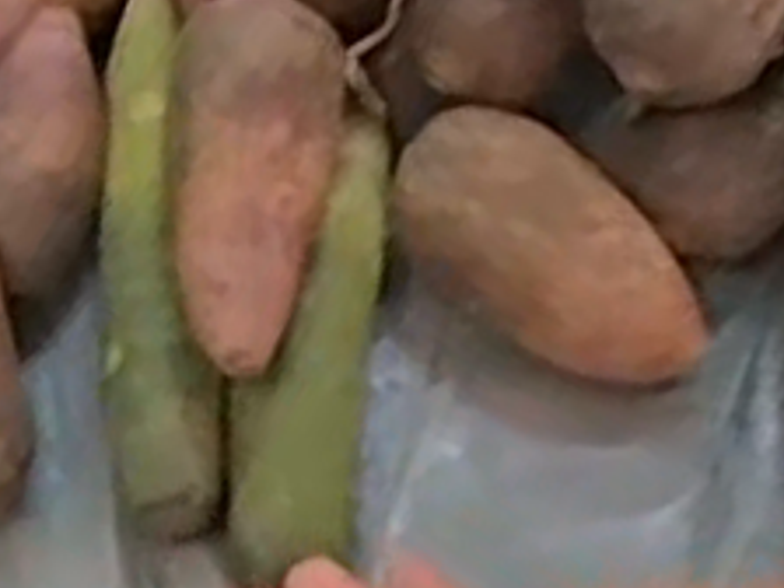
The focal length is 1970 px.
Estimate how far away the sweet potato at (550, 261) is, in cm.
77.1
